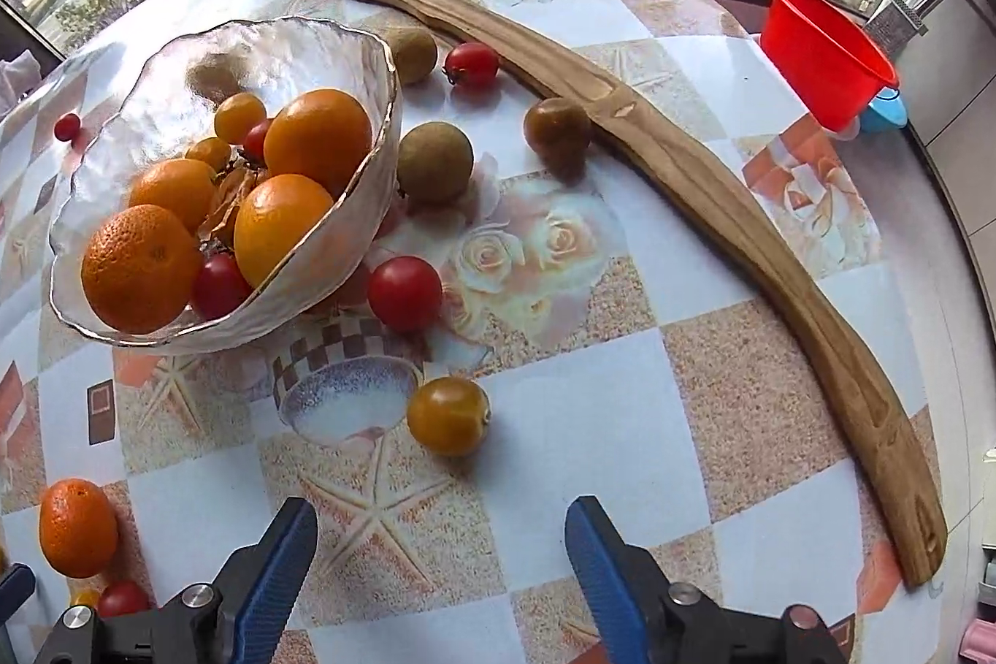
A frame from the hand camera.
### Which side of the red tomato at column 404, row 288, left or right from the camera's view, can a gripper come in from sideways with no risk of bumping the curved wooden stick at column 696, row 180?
left

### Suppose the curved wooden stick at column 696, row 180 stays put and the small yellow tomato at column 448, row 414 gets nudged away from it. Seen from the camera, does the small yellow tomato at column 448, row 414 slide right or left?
left

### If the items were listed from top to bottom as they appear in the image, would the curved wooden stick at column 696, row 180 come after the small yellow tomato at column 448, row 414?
no

